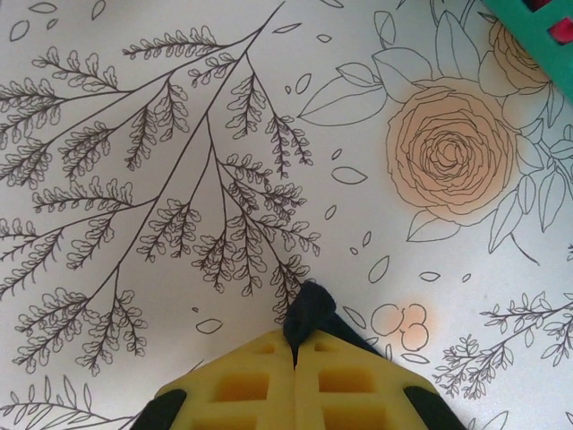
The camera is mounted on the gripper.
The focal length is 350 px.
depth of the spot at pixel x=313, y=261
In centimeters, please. 9.8
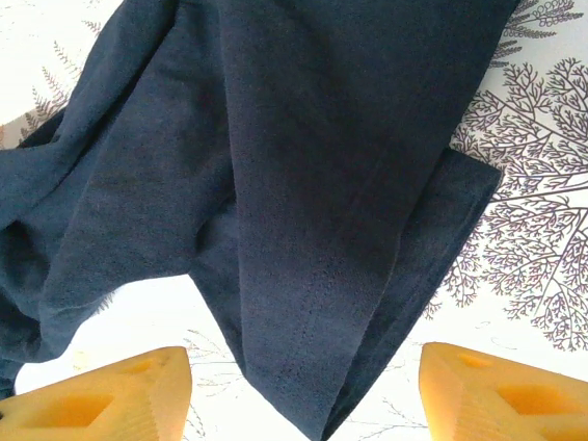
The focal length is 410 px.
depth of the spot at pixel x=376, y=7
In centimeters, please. 16.7
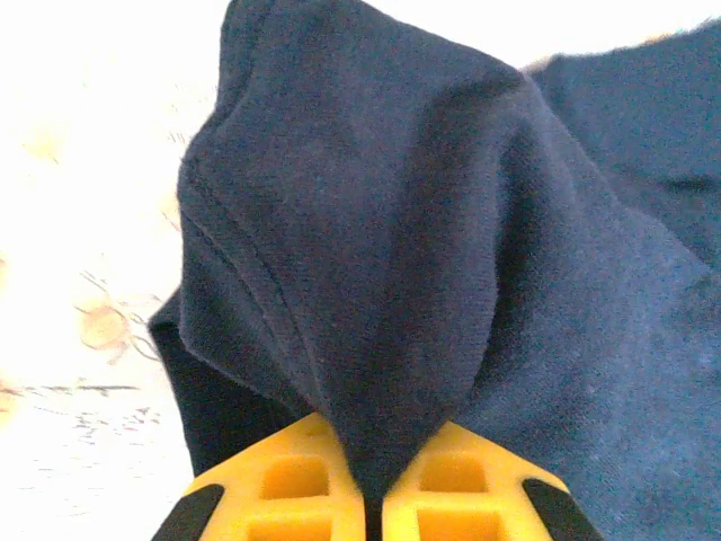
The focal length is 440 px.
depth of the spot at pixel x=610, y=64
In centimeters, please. 19.0
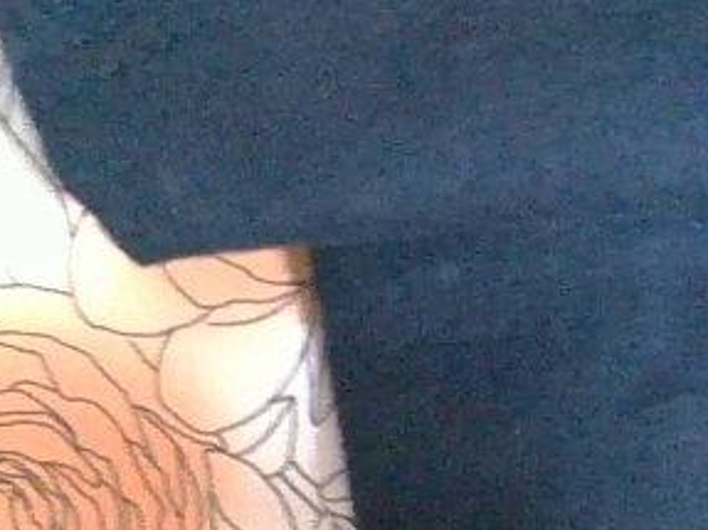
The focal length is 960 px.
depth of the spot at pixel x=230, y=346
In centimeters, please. 8.9
